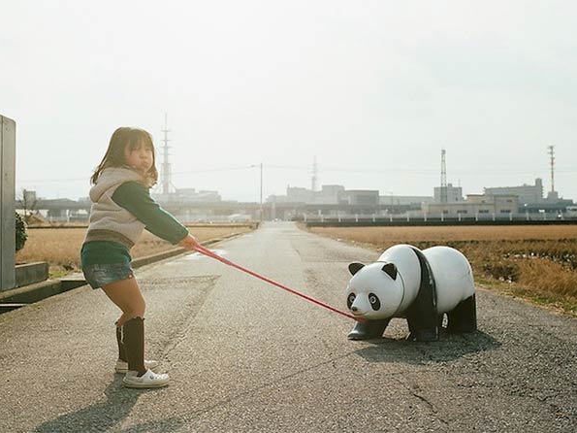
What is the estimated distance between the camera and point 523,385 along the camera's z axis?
162 inches

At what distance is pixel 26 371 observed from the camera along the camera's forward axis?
181 inches

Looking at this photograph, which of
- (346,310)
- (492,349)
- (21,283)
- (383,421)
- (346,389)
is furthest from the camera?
(21,283)

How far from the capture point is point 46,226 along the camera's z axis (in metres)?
61.1

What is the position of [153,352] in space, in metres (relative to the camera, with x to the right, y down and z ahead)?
(-1.12, 1.14, 5.23)

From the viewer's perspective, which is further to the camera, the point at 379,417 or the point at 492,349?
the point at 492,349

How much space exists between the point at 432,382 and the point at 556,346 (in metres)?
1.81

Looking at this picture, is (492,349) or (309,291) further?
(309,291)

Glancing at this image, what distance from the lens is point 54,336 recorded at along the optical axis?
604 centimetres

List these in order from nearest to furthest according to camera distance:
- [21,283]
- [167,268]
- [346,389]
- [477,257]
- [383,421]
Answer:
[383,421]
[346,389]
[21,283]
[167,268]
[477,257]

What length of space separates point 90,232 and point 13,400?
114 cm

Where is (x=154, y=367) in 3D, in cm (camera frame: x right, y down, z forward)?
(-99, 111, 462)

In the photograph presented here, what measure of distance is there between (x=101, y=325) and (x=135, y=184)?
3010 millimetres

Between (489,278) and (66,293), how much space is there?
8.34 m

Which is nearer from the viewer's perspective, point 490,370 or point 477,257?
point 490,370

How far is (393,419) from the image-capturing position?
342 cm

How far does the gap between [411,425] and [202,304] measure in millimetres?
5343

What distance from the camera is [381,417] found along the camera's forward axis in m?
3.45

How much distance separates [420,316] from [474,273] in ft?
29.1

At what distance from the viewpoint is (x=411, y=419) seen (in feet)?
11.2

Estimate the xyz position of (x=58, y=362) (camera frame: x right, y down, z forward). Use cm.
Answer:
(-179, 114, 488)

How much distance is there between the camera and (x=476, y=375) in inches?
174

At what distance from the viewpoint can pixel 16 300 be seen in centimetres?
858
